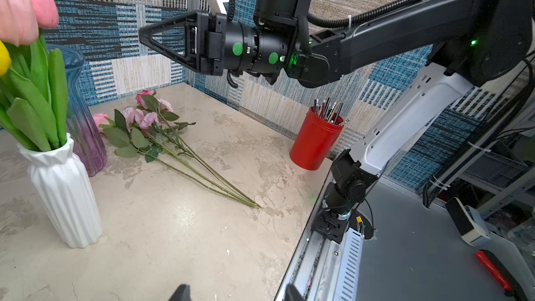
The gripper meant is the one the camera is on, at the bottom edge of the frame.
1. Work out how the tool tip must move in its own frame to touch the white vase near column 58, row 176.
Left: 22.2 centimeters; down: 2.9 centimeters; forward: 16.9 centimeters
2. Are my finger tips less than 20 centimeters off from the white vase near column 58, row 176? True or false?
False
